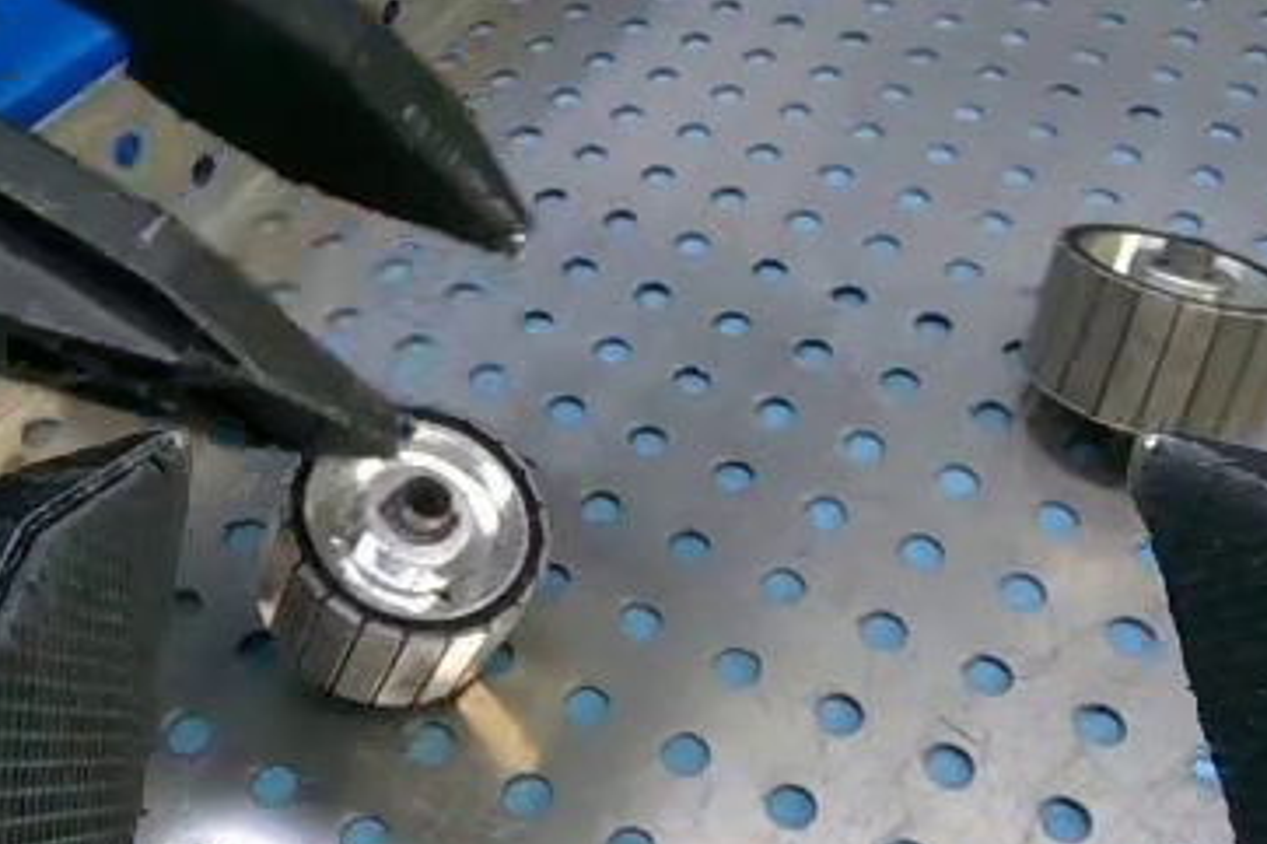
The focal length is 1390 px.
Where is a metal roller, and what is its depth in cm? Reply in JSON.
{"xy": [1160, 334], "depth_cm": 20.0}
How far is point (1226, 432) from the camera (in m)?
0.205
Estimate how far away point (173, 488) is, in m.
0.099
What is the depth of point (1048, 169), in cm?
26.3
